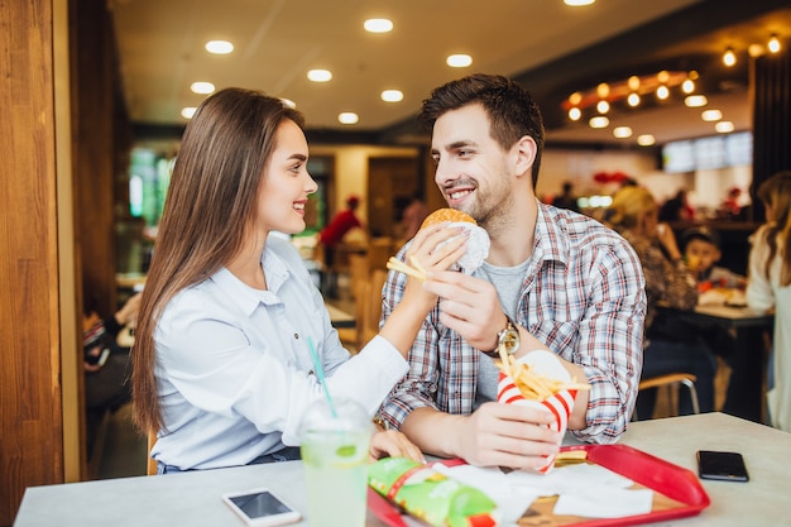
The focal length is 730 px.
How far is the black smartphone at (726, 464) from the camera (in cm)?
131.9
